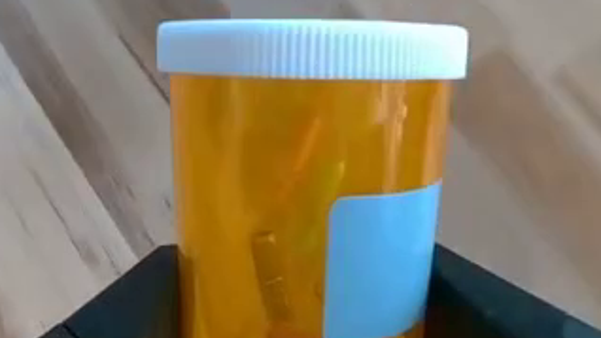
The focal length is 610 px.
Relative to the camera, is the surface at x=463, y=267 nearer than the surface at x=116, y=180?
A) Yes
B) No
A) Yes
Relative to the camera, is the surface at x=40, y=270 nearer than the surface at x=242, y=284?
A) No
B) Yes
A) No
the depth at the surface at x=261, y=280?
A) 4.5 centimeters
B) 15.6 centimeters
C) 8.3 centimeters
D) 2.4 centimeters
C) 8.3 centimeters
Find the distance between the surface at x=261, y=280 and the surface at x=312, y=210.
1.2 centimeters.
How far is the surface at x=416, y=301 from where the picture was taken?
A) 9.1 centimeters
B) 6.1 centimeters
C) 13.5 centimeters
A) 9.1 centimeters
Find the depth of the surface at x=312, y=210.
A) 8.1 centimeters
B) 3.8 centimeters
C) 17.3 centimeters
A) 8.1 centimeters
How far is the surface at x=463, y=267 to the surface at x=40, y=270?
A) 18.7 centimeters
B) 10.2 centimeters
A) 18.7 centimeters
